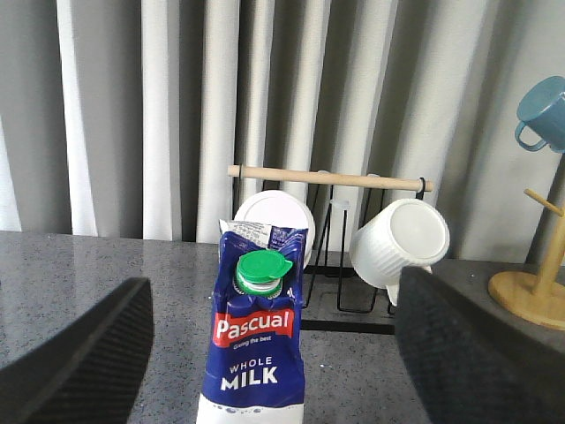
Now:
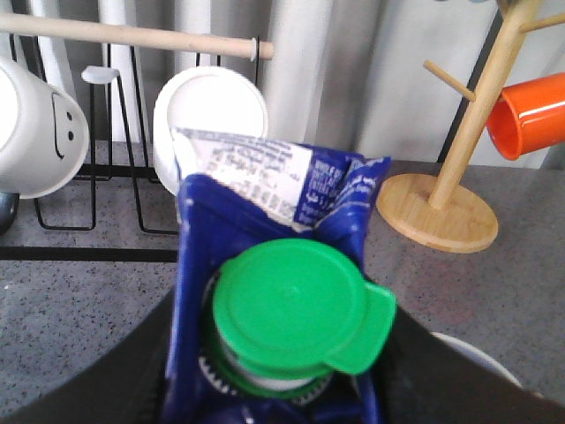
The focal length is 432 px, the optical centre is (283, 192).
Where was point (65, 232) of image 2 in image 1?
hidden
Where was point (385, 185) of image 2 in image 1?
[494, 279]
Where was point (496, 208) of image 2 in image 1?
out of view
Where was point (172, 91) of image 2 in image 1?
[392, 214]
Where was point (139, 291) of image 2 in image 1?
[351, 351]
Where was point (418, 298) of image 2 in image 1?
hidden
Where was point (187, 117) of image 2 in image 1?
[401, 229]
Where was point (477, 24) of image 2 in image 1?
[549, 162]
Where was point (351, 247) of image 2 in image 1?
on the gripper
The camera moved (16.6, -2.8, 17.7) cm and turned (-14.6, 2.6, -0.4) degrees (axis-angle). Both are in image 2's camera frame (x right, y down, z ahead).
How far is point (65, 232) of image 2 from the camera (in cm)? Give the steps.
In image 1: hidden, so can't triangulate
Depth by eye ≈ 38.0 cm
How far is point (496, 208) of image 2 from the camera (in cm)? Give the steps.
In image 1: out of view, so can't triangulate
Depth by eye ≈ 49.5 cm
